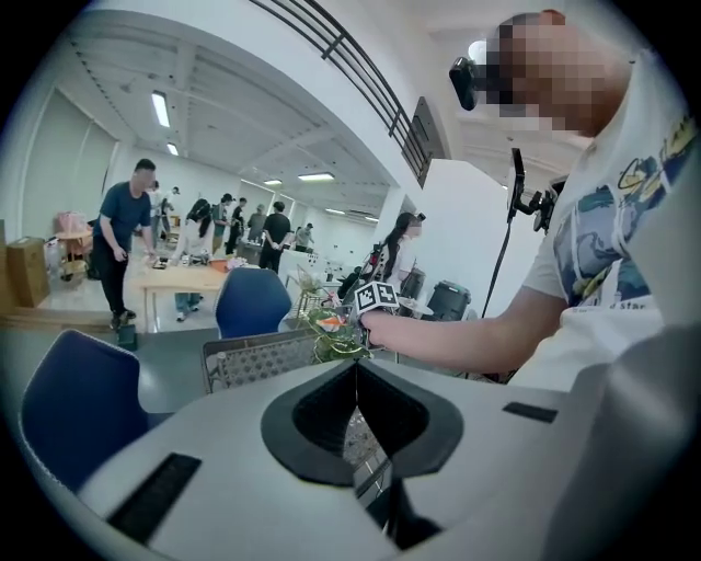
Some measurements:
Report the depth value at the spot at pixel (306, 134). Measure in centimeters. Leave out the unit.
211.5
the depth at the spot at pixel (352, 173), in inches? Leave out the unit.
132.5
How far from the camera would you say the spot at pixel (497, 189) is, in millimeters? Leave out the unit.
2382
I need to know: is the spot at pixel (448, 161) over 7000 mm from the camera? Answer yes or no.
No.
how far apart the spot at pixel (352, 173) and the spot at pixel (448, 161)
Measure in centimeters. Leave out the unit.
220.7
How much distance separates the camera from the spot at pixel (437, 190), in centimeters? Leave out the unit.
314.2
